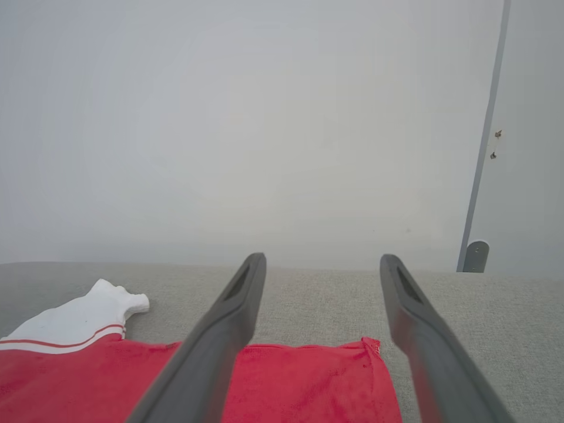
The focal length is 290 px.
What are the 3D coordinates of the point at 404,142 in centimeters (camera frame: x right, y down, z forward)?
(20.1, -11.3, 45.6)

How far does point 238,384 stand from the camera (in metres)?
0.259

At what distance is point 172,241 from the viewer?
67.8 cm

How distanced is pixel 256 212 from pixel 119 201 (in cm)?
30.0

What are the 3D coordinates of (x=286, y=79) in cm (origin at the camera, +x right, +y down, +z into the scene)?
(0.7, -20.7, 45.5)

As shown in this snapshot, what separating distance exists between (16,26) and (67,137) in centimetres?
19.0

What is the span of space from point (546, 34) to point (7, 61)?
0.872m

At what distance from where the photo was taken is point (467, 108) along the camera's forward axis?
408 millimetres

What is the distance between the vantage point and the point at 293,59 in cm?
43.7

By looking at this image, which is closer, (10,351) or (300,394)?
(300,394)

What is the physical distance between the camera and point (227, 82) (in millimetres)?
479

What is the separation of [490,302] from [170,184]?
571 mm

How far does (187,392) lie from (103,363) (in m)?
0.303

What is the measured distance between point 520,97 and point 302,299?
0.452m

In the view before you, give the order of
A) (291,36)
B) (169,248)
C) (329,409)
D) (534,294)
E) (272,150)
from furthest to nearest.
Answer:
(169,248) → (272,150) → (291,36) → (534,294) → (329,409)

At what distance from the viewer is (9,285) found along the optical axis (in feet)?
1.656

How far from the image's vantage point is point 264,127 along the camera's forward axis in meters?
0.505

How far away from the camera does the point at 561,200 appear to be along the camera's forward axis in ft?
1.529

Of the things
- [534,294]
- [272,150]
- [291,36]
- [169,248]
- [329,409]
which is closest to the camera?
[329,409]

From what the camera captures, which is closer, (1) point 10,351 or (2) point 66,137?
(1) point 10,351

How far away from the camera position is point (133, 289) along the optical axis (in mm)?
428

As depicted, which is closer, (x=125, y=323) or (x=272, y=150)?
(x=125, y=323)

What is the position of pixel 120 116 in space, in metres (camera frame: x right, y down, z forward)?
(-0.289, -0.171, 0.557)
